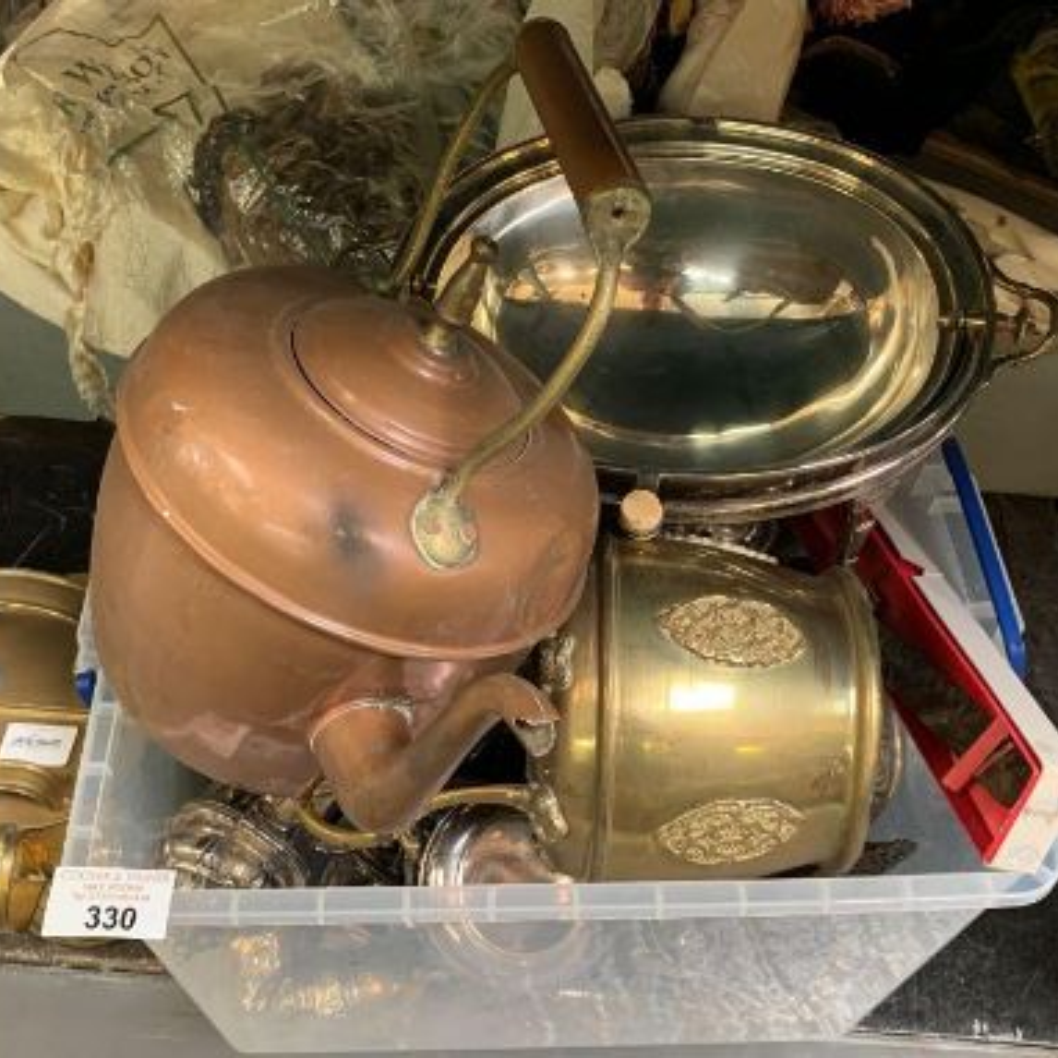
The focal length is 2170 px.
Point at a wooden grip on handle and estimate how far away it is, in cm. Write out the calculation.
Pixel: (571, 112)
Edges: (530, 23), (610, 189)
Apparent size = √((610 - 530)² + (189 - 23)²) = 184 px
True size ≈ 6.6 cm
Depth = focal length · true size / apparent size = 2170 · 6.6 / 184 = 77.8 cm
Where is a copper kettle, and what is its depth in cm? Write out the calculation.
Pixel: (353, 502)
Edges: (220, 779), (574, 54)
Apparent size = √((574 - 220)² + (779 - 54)²) = 807 px
True size ≈ 30.2 cm
Depth = focal length · true size / apparent size = 2170 · 30.2 / 807 = 81.2 cm
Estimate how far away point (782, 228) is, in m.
1.071
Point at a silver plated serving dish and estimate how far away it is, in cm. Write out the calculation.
Pixel: (749, 314)
Edges: (427, 253), (1042, 347)
Apparent size = √((1042 - 427)² + (347 - 253)²) = 622 px
True size ≈ 30.2 cm
Depth = focal length · true size / apparent size = 2170 · 30.2 / 622 = 105.4 cm
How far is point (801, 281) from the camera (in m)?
1.069
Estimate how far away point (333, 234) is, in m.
1.097
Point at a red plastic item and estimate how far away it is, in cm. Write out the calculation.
Pixel: (948, 663)
Edges: (840, 508), (1012, 826)
Apparent size = √((1012 - 840)² + (826 - 508)²) = 362 px
True size ≈ 16.9 cm
Depth = focal length · true size / apparent size = 2170 · 16.9 / 362 = 101.3 cm
